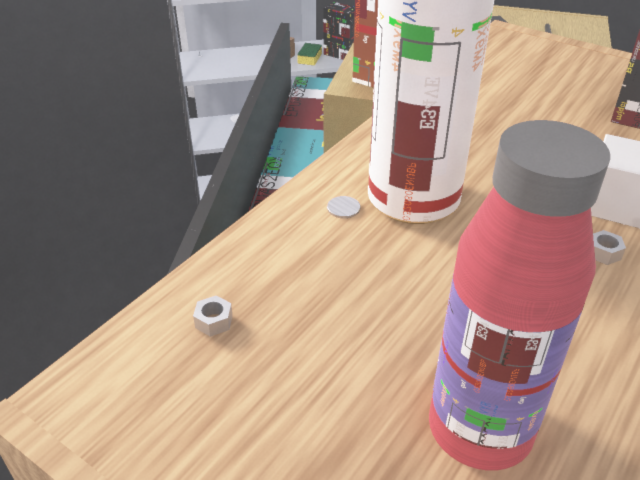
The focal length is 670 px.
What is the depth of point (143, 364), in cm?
29.6
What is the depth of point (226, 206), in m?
1.094
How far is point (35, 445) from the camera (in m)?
0.265
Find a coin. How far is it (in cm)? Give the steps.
Position in the image: (343, 207)
Opposite edges: (327, 207), (359, 207)
Span in pixels = 359 - 327 = 32 px
Physical span: about 1.8 cm
Depth = focal length * physical span / span in pixels = 670 * 1.8 / 32 = 37.7 cm
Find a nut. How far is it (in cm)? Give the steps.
Position in the image: (211, 309)
Opposite edges: (194, 322), (231, 309)
Span in pixels = sqrt((231 - 194)^2 + (322 - 309)^2) = 39 px
Physical span: about 1.8 cm
Depth = focal length * physical span / span in pixels = 670 * 1.8 / 39 = 30.9 cm
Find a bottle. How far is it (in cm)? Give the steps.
Position in the image: (517, 293)
Opposite edges: (453, 273), (580, 315)
Span in pixels = sqrt((580 - 453)^2 + (315 - 273)^2) = 134 px
Physical span: about 4.1 cm
Depth = focal length * physical span / span in pixels = 670 * 4.1 / 134 = 20.5 cm
